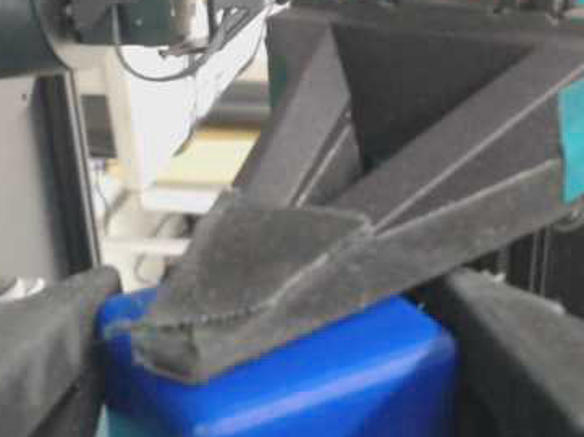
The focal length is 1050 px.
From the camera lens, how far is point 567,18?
0.171 meters

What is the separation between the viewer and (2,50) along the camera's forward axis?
1.808 feet

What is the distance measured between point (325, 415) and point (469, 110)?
0.178 ft

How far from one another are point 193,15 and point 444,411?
1.452 feet

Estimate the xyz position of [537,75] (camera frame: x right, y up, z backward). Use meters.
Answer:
(0.037, 0.022, -0.161)

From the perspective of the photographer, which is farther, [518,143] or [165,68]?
[165,68]

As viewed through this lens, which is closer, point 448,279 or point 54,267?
point 448,279

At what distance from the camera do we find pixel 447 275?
0.476 feet

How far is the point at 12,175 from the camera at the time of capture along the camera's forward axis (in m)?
0.670

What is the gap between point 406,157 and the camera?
0.496 feet

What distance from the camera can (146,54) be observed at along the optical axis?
3.011 ft

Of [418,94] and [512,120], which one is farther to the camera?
[418,94]

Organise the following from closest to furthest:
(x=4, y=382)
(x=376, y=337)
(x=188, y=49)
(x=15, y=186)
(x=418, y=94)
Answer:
(x=4, y=382), (x=376, y=337), (x=418, y=94), (x=188, y=49), (x=15, y=186)

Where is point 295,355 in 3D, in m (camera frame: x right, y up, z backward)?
(0.000, -0.017, -0.134)

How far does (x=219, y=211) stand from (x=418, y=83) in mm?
49

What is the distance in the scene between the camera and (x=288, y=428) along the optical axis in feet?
0.411

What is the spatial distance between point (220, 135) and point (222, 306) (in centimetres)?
175.5

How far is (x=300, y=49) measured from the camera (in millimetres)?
182

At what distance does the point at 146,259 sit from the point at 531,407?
1720 mm

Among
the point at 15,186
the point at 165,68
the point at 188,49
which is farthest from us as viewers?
the point at 165,68

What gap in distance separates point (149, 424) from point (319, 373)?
22 millimetres

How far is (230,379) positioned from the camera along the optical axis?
0.129 metres

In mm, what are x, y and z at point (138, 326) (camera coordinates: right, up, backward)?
(-19, -14, -132)
